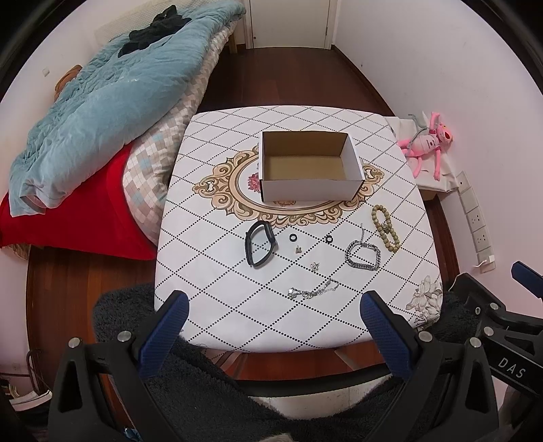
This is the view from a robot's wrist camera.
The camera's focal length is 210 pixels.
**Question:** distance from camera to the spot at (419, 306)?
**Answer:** ~30.4cm

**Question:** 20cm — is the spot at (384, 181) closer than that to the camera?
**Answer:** no

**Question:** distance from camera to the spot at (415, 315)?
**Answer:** ~29.8cm

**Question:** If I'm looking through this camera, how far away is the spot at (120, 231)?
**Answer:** ~44.2cm

